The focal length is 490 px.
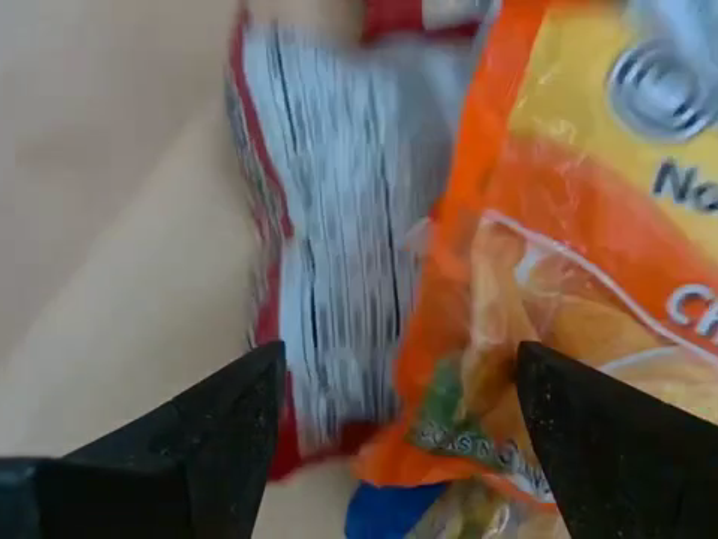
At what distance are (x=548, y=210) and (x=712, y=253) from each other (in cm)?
4.0

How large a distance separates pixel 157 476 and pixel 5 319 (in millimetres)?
114

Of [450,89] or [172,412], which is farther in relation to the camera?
[450,89]

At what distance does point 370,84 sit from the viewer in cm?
13.3

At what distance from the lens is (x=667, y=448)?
6.2 cm

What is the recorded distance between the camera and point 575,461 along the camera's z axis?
8.2 centimetres

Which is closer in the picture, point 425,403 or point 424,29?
point 425,403

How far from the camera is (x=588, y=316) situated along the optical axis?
0.360 feet

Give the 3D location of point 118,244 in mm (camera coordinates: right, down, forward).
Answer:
(-74, -8, 147)

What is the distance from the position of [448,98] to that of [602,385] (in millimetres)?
92

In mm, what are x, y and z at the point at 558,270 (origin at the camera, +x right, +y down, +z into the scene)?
(45, 0, 110)

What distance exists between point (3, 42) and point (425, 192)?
0.441ft

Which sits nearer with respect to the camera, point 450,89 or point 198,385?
point 198,385

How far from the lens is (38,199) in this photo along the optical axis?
0.465 ft

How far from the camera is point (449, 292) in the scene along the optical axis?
0.11 m

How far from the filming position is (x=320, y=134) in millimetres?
125

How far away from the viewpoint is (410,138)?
0.436 ft
